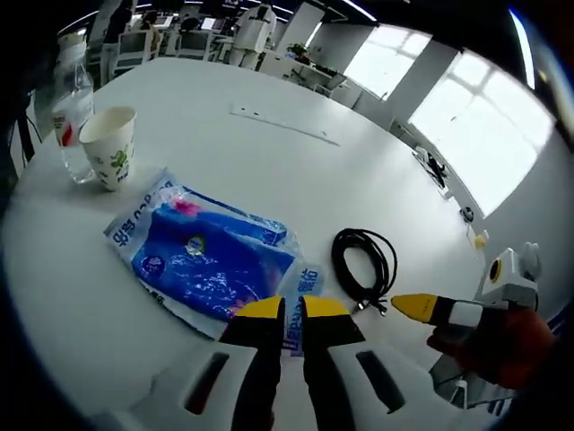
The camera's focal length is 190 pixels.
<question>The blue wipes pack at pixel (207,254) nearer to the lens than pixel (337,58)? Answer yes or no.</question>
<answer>Yes.</answer>
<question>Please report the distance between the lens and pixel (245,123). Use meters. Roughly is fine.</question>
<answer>0.35 m.</answer>
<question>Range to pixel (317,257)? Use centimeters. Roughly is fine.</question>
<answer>22 cm.</answer>
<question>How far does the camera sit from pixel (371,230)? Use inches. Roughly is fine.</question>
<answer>12 in.</answer>
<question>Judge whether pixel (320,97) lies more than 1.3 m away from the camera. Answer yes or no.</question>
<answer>No.</answer>
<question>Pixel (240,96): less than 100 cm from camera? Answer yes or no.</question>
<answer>Yes.</answer>
